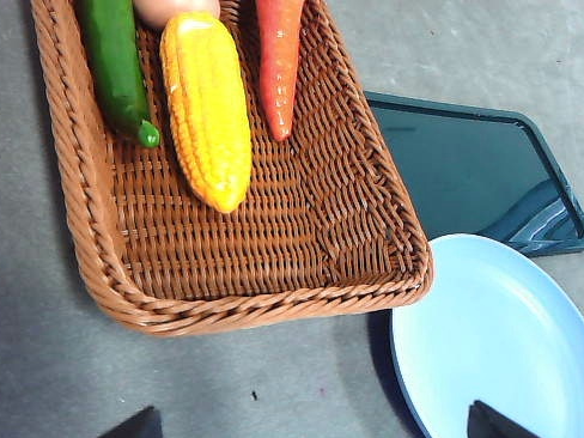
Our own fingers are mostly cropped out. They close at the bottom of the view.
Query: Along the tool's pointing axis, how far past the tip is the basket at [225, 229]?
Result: About 21.7 cm.
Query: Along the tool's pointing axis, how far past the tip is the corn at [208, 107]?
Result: About 21.7 cm.
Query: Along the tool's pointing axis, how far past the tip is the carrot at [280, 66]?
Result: About 29.7 cm.
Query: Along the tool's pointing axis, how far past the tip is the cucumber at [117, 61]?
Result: About 23.4 cm.
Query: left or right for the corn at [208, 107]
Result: Going by the photo, left.
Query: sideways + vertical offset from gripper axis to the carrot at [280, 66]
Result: Move 2.6 cm to the left and 8.3 cm up.
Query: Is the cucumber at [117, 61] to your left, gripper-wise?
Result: Yes
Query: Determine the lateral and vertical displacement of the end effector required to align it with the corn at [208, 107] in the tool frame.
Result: To line the gripper up with the corn at [208, 107] in its own frame, it should move 6.2 cm to the left and 5.9 cm up.
